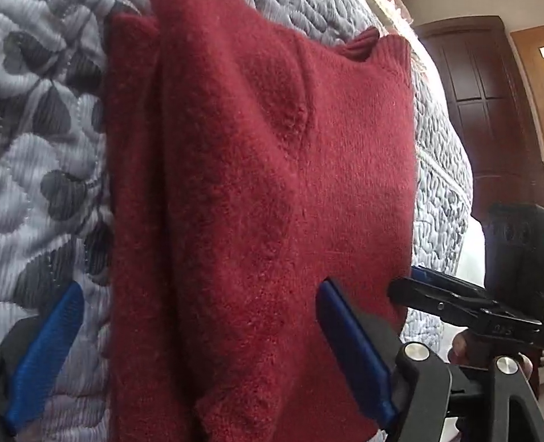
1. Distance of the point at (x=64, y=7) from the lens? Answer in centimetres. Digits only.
10.6
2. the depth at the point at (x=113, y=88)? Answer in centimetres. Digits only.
13.1
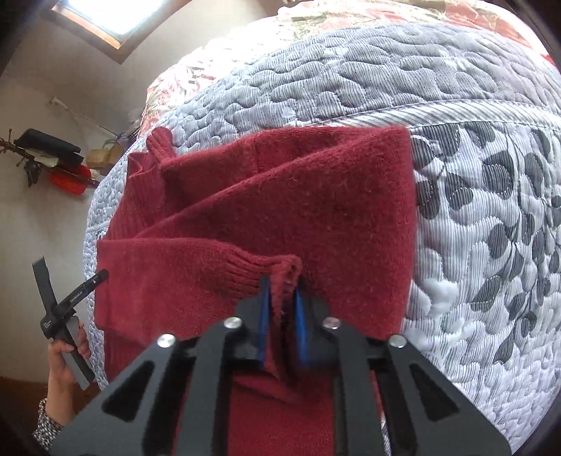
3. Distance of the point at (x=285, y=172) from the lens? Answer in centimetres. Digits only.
11.2
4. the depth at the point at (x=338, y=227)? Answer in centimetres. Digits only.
10.4
